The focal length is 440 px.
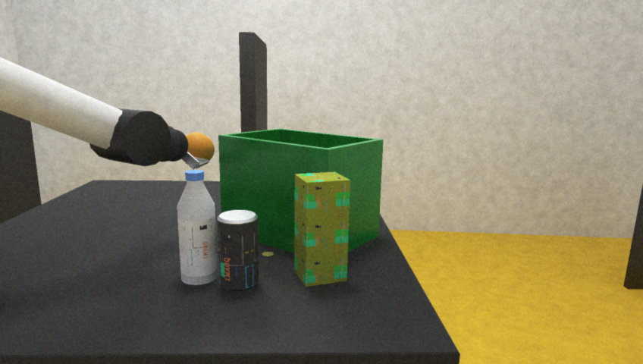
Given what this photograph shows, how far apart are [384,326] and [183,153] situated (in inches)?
20.97

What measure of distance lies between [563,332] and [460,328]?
1.592ft

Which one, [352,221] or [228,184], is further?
[228,184]

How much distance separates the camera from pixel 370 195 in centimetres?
93.2

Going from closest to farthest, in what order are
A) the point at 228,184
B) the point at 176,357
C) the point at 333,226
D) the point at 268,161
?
the point at 176,357
the point at 333,226
the point at 268,161
the point at 228,184

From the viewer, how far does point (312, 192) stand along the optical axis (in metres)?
0.70

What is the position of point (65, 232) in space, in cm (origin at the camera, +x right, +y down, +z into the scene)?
(-57.1, 11.3, 97.5)

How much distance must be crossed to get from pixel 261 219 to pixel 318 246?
0.23m

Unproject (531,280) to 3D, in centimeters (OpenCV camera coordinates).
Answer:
(126.0, 59.2, 261.6)

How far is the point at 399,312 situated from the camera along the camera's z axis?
66.2 centimetres

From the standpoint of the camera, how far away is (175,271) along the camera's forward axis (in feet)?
2.59

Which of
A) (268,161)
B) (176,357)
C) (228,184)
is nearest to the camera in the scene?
(176,357)

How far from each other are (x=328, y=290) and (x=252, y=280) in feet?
0.42

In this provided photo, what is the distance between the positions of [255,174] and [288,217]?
0.12 meters

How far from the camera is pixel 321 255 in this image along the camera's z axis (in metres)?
0.73

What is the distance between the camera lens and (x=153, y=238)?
949mm

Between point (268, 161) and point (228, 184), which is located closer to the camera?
point (268, 161)

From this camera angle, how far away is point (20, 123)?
6.200 feet

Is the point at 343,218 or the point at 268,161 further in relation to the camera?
the point at 268,161

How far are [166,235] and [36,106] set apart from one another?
16.22 inches

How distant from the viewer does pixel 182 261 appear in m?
0.74

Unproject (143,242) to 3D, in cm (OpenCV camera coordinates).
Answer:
(-37.7, 12.8, 92.6)

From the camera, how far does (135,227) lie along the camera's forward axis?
3.342 feet
